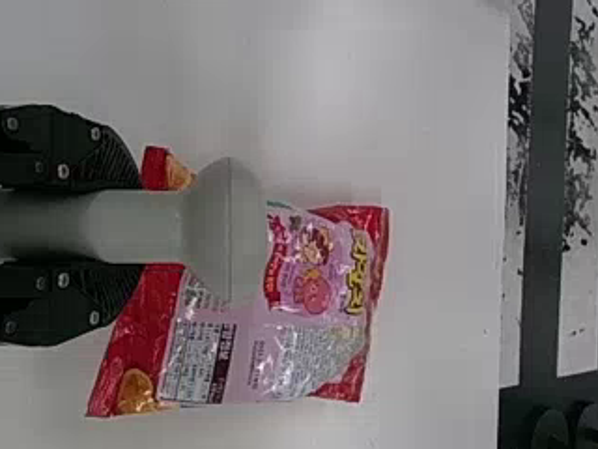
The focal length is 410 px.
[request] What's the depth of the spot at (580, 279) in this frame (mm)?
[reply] 2197 millimetres
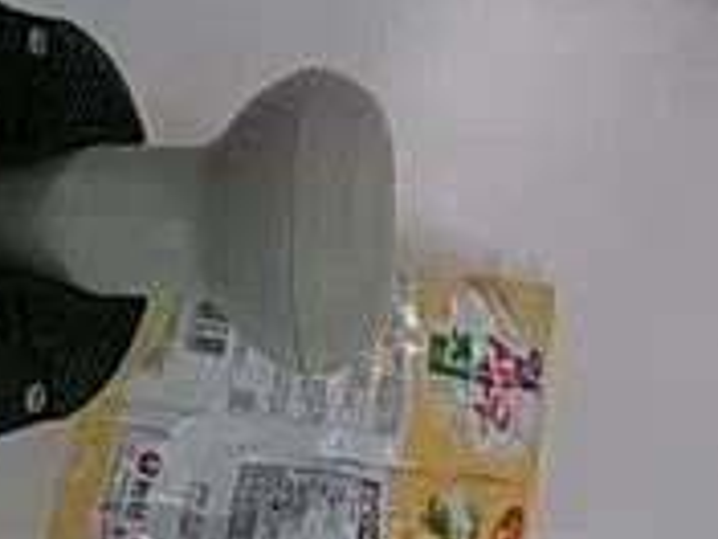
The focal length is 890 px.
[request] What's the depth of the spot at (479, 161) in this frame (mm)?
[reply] 500 millimetres
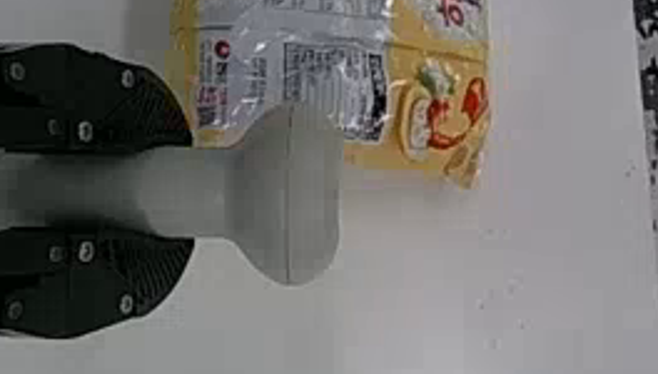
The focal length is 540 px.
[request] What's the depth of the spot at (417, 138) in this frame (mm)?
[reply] 341 millimetres
